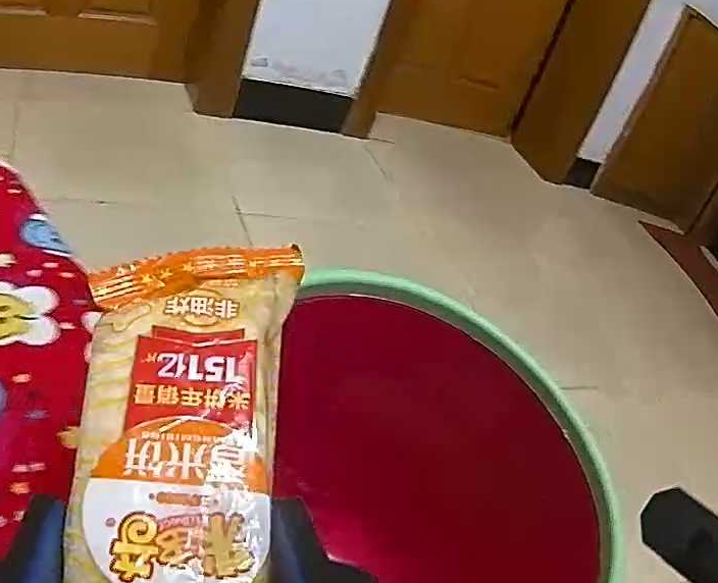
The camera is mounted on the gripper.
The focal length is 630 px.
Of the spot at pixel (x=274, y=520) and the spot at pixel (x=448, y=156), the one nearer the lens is the spot at pixel (x=274, y=520).
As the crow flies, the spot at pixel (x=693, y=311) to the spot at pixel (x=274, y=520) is 8 feet.
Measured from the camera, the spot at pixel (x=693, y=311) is 7 feet away.
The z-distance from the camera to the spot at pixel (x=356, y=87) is 6 feet.
